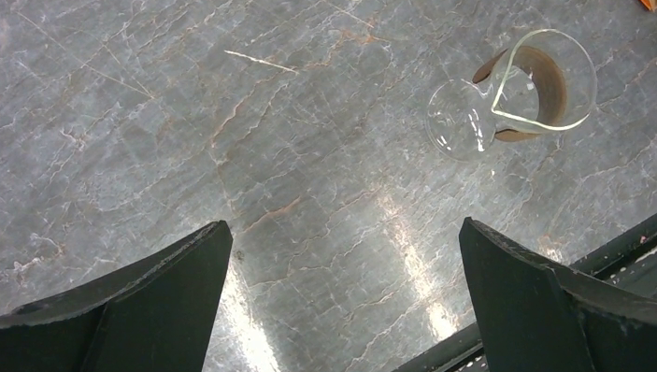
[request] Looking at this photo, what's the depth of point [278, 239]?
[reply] Maybe 36.8 centimeters.
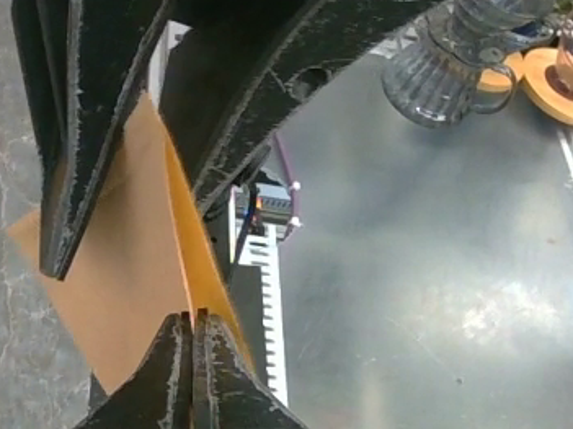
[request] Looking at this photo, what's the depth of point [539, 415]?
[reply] Maybe 66.3 centimeters.
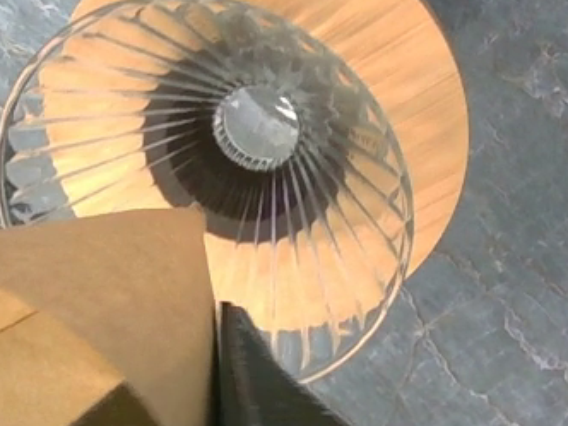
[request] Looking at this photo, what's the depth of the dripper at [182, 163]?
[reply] Maybe 21.9 centimeters.
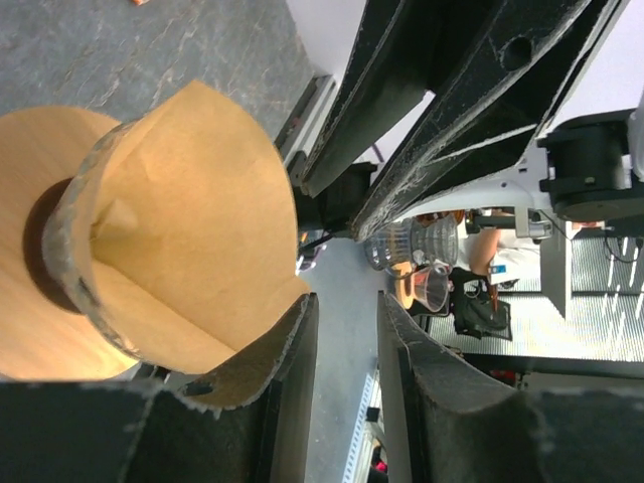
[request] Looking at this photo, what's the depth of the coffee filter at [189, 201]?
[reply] Maybe 20.6 centimeters.
